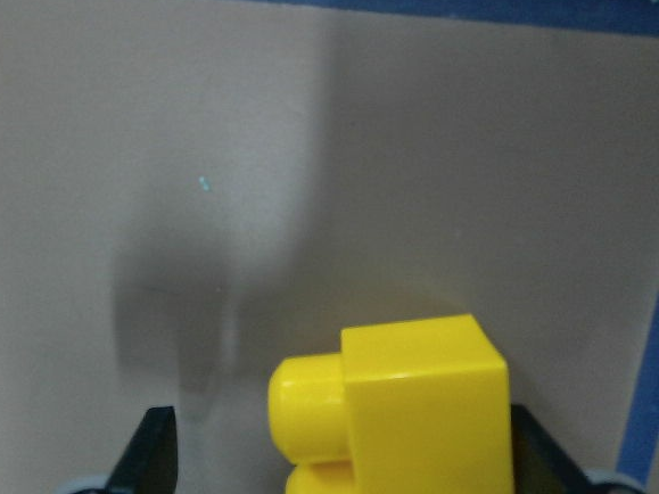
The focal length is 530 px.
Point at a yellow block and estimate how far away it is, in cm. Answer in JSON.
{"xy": [406, 408], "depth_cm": 12.3}
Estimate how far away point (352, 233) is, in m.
0.150
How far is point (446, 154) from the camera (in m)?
0.144
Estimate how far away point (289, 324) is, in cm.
15.6
